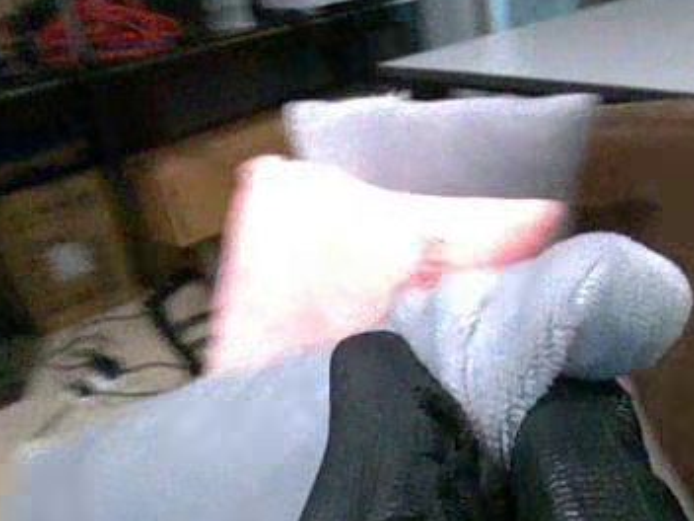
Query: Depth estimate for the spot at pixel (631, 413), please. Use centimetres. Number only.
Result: 7.4
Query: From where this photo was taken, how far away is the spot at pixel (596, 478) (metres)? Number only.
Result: 0.063
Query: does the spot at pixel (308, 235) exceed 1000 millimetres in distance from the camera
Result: Nope
